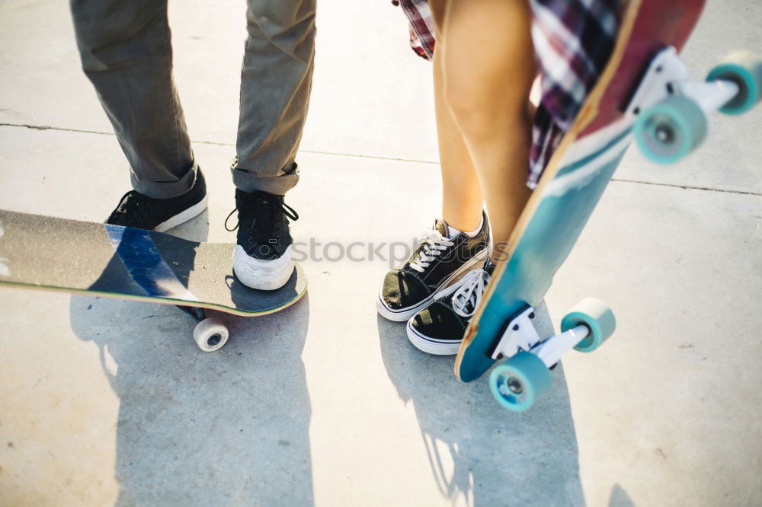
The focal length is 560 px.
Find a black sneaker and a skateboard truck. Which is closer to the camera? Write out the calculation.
Black sneaker: at (430, 269), depth ≈ 87.9 cm
Skateboard truck: at (544, 352), depth ≈ 68.1 cm
Compare the depths: 68.1 < 87.9
Closer to the camera: skateboard truck
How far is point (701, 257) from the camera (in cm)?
98.2
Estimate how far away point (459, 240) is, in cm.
87.9
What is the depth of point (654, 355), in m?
0.840
